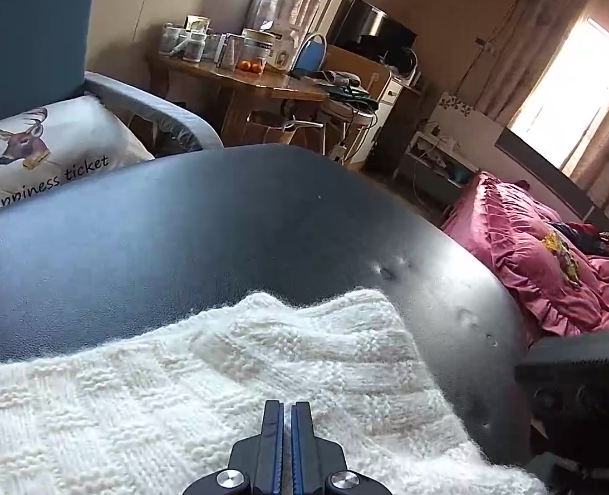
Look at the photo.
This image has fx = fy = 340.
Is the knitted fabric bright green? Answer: No, the knitted fabric is white.
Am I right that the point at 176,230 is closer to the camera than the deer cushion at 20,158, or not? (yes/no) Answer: Yes
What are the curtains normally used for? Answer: Covering a window to block light
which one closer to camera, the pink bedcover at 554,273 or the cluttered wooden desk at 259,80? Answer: pink bedcover
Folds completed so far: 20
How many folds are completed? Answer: 20 folds have been completed so far.
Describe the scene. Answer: A white knitted fabric lies on a dark, smooth padded surface in front of a gripper. Behind it is a lived-in room with a wooden desk covered in jars and other items, a pillow printed with a deer, and a ruffled pink cover. Daylight comes in through a curtained window on the right.
